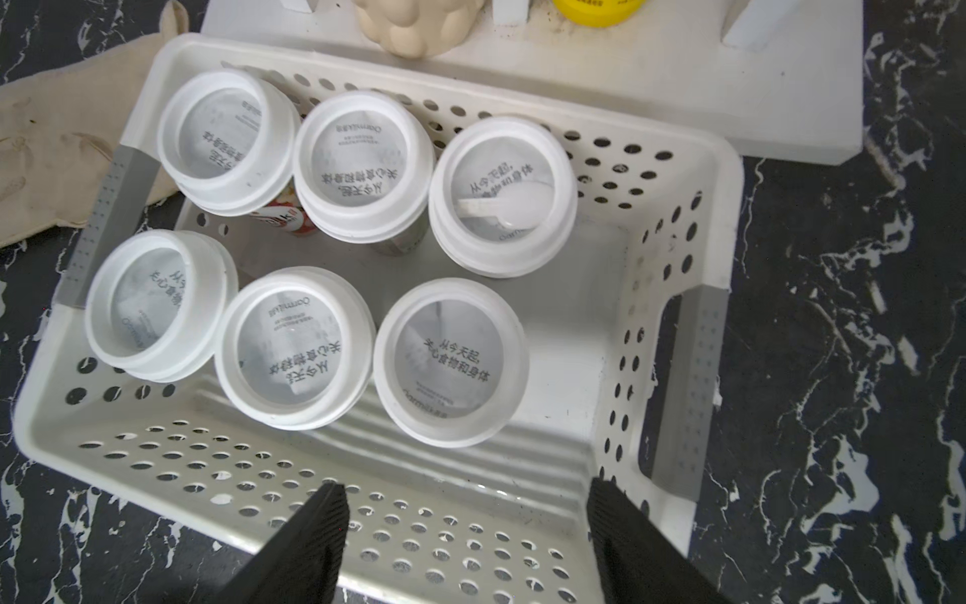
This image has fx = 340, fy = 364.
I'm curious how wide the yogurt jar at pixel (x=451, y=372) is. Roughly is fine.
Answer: roughly 7 centimeters
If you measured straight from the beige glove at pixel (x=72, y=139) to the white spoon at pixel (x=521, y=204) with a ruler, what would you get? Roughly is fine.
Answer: roughly 36 centimeters
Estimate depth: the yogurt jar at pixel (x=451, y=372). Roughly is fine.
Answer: roughly 15 centimeters
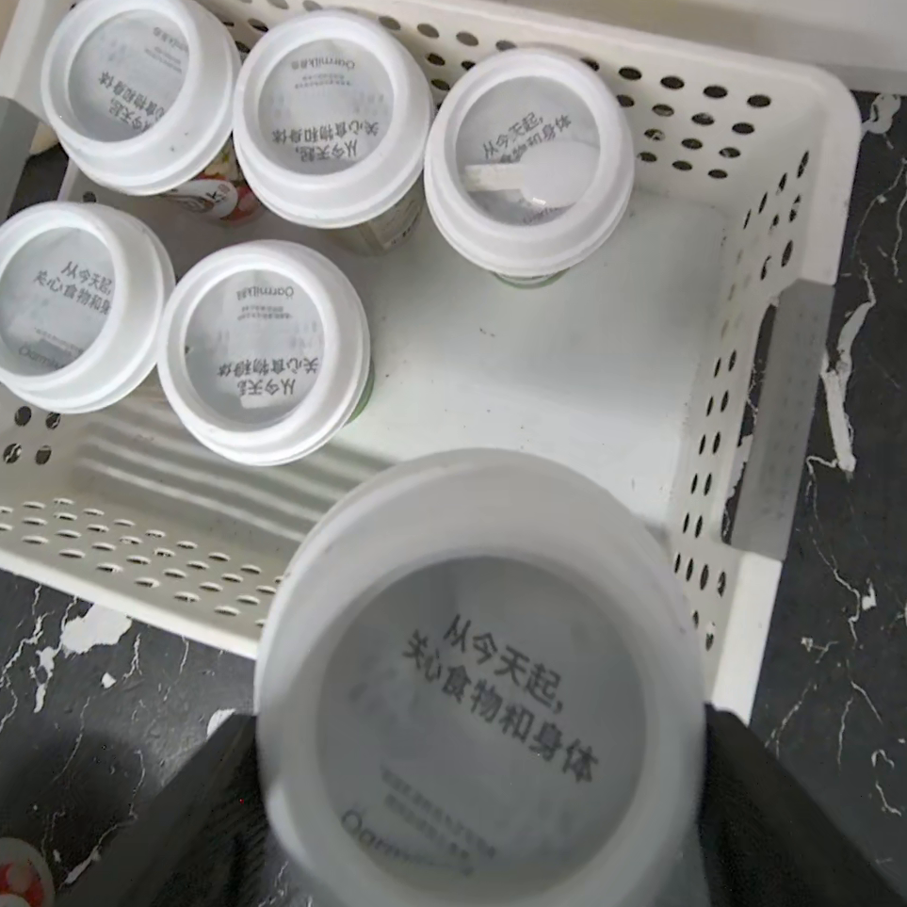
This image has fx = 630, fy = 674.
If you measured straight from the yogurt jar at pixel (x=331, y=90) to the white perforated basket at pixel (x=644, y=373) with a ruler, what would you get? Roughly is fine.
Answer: roughly 16 centimeters
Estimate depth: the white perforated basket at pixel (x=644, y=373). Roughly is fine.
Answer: roughly 27 centimeters
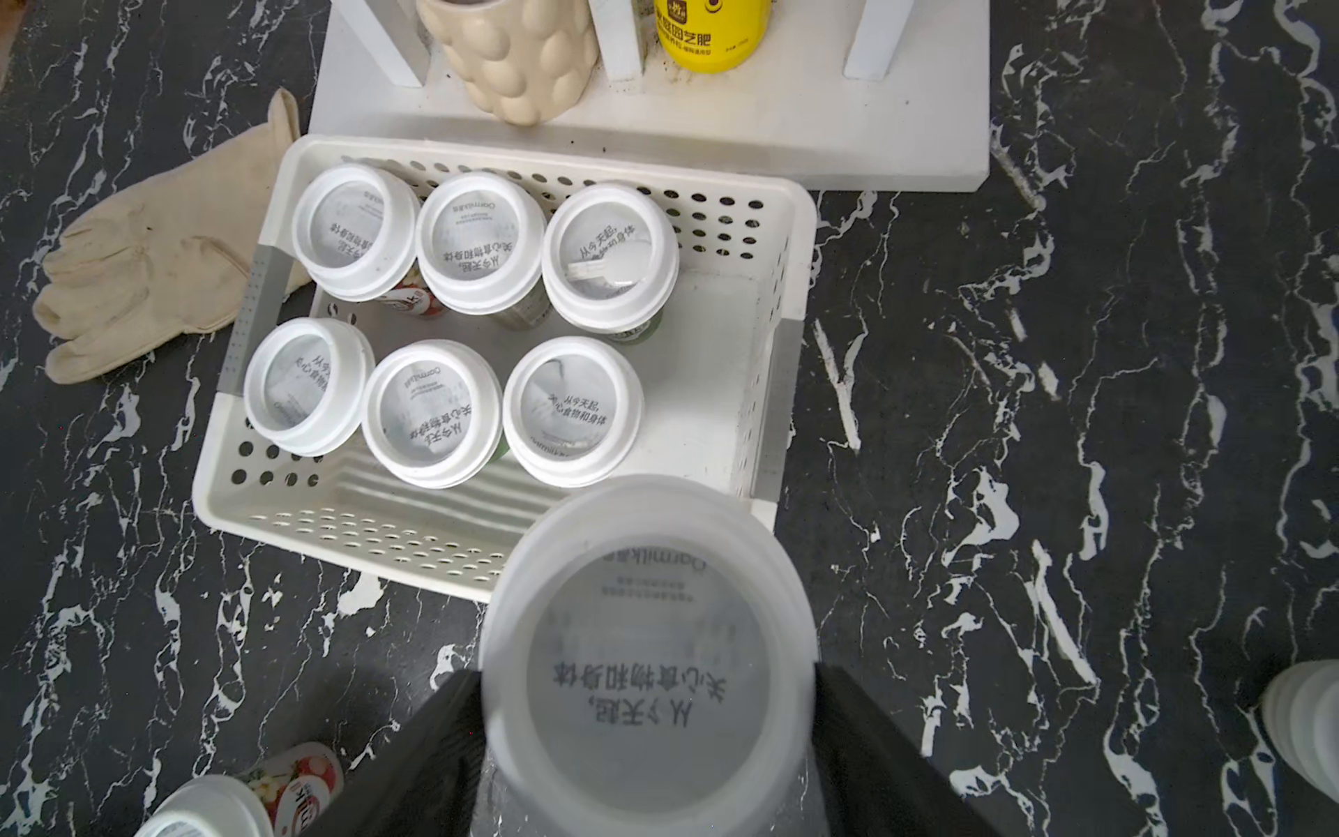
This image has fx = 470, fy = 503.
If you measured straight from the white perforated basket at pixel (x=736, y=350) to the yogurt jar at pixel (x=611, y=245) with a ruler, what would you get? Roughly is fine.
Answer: roughly 10 centimeters
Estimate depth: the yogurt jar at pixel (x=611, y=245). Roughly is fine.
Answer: roughly 25 centimeters
